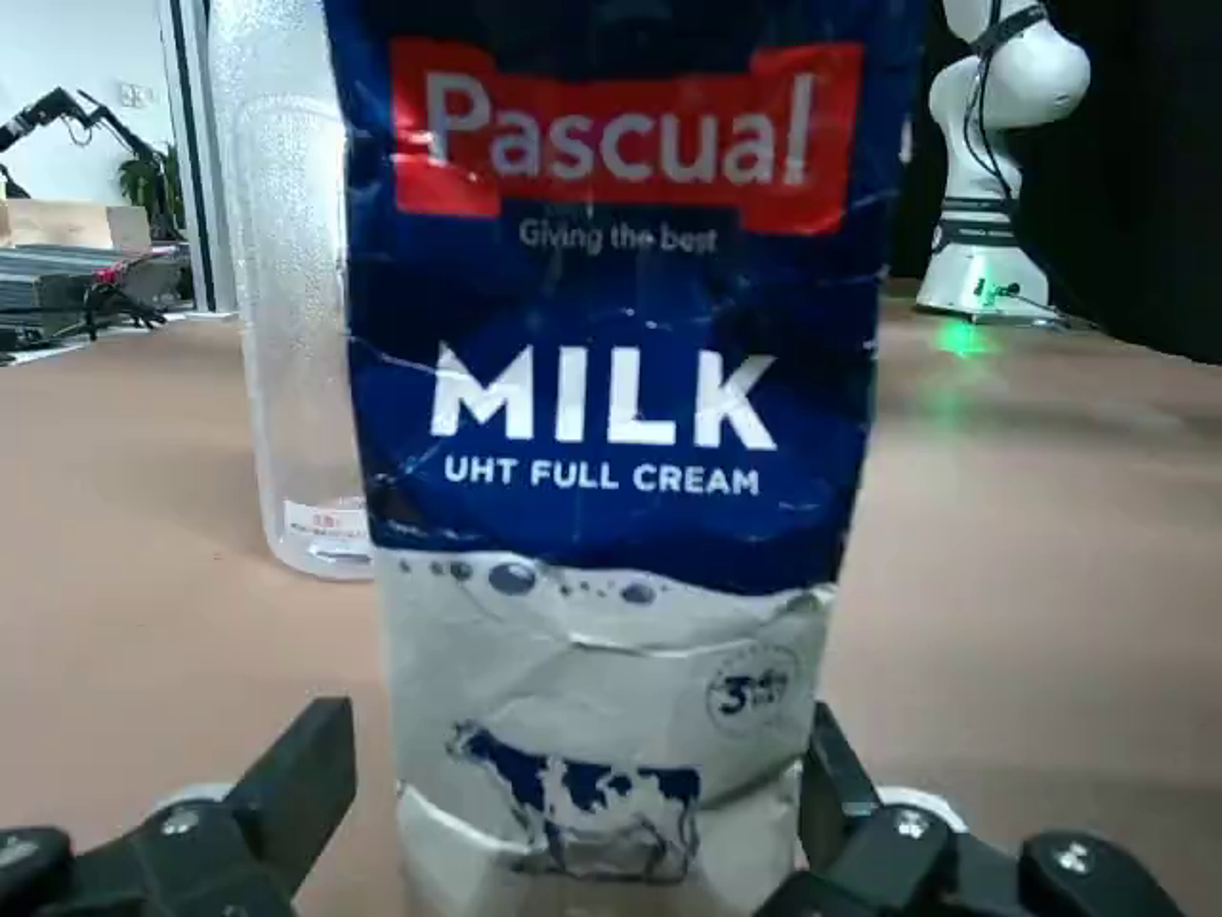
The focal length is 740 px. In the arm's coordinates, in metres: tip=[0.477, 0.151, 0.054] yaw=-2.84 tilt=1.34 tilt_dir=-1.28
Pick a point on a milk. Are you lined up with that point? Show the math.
Milk: pixel (602, 470)
Where the gripper would land if it went straight down: (572, 900)
Offset right in the picture ≈ 0.005 m
Offset up in the picture ≈ -0.038 m (as if seen from straight overhead; perspective puts the point's pixel above the landing spot)
Picture right, in the arm's axes = (cos(yaw), sin(yaw)) = (cos(-2.84), sin(-2.84)) = (-0.955, -0.297)
Picture up, in the arm's axes = (-sin(yaw), cos(yaw)) = (0.297, -0.955)
Move = offset right · picture right + offset up · picture up = 0.005 · (-0.955, -0.297) + (-0.038) · (0.297, -0.955) = (-0.016, 0.035) m
Goal = tip + move = (0.477, 0.151) + (-0.016, 0.035) = (0.461, 0.186) m
Distance to move = √((-0.016)² + 0.035²) = 0.038 m
Lined up (within 0.02 m)? 0.038 ≥ 0.02, so no
